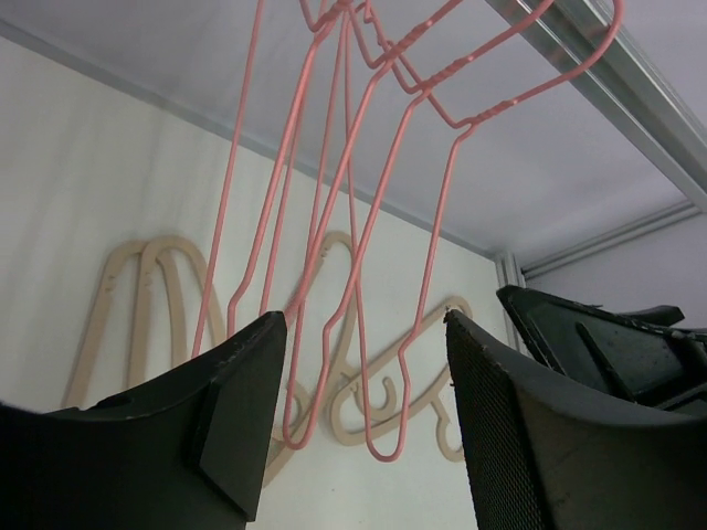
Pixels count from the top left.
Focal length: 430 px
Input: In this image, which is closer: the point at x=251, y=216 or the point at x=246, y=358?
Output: The point at x=246, y=358
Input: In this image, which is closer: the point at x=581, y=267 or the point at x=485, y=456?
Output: The point at x=485, y=456
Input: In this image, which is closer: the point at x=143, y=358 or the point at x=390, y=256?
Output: The point at x=143, y=358
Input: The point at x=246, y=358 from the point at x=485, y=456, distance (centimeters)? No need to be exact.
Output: About 6 centimeters
